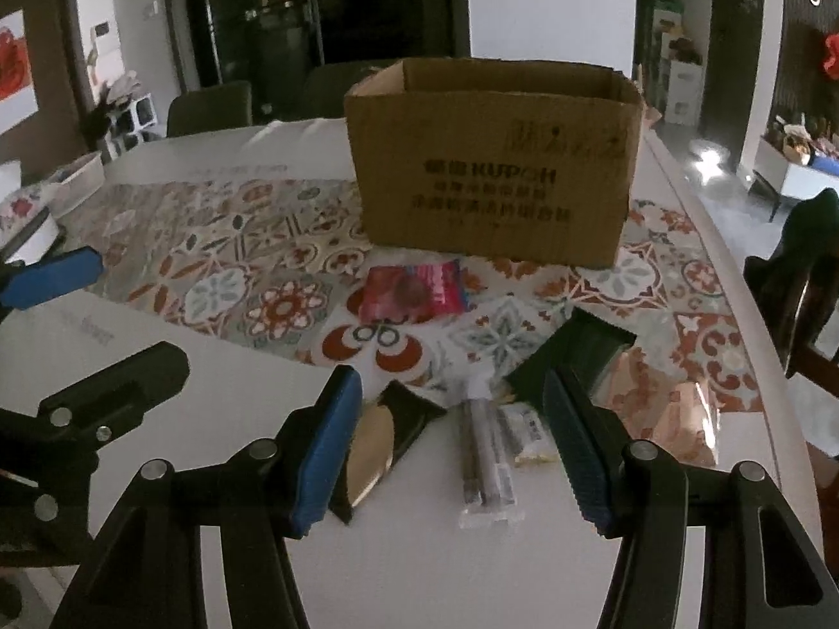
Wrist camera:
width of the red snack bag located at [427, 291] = 4 centimetres
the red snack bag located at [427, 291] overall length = 8 centimetres
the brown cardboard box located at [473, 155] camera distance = 29 centimetres
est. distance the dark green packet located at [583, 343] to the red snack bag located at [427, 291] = 12 centimetres
